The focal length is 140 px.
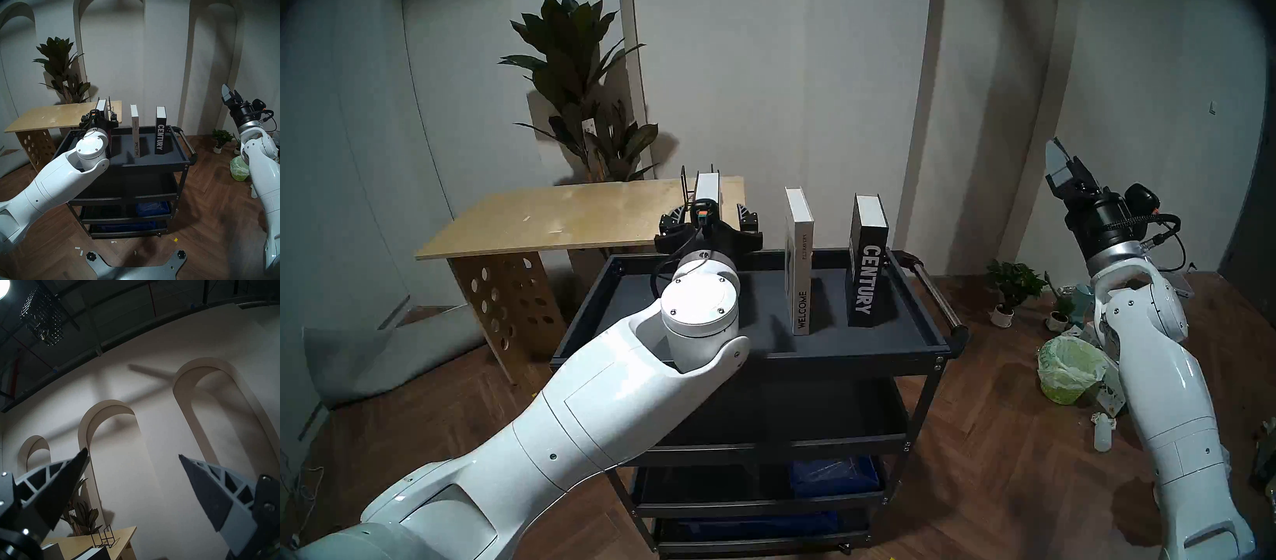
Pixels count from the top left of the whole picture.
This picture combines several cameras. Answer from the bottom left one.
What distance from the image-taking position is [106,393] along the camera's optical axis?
1782 millimetres

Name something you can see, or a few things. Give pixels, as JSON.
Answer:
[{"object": "black wire stand", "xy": [103, 538]}]

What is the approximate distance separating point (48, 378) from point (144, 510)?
2.429m

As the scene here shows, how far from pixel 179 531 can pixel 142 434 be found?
0.998 m

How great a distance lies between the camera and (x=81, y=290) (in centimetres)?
222.2

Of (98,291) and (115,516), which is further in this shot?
(98,291)

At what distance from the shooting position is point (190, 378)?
175.3 cm

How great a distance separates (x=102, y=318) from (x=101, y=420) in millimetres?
2820

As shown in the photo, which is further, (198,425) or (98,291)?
(98,291)

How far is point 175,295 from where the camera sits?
2997 millimetres

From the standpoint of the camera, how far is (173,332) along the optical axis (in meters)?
1.818

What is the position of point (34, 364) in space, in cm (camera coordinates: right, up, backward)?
(-302.3, 160.2, -344.5)

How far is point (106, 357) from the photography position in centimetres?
198.5

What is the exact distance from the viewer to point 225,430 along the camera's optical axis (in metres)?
1.469

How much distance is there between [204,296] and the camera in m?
1.502

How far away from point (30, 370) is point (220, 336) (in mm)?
4738

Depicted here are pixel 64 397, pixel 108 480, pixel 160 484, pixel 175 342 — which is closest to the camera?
pixel 160 484

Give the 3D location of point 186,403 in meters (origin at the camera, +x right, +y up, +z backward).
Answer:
(0.569, 0.195, -1.671)
